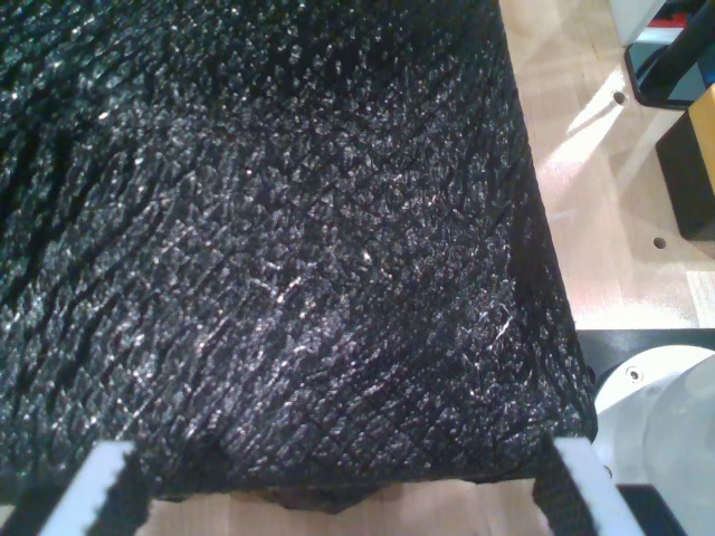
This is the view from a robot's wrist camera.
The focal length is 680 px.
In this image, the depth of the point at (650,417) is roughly 317 millimeters.
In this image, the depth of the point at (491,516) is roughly 321 millimeters.
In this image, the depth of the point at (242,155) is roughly 268 millimeters.
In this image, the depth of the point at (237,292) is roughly 240 millimeters.
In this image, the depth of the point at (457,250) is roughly 264 millimeters.
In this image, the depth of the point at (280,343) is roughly 234 millimeters.
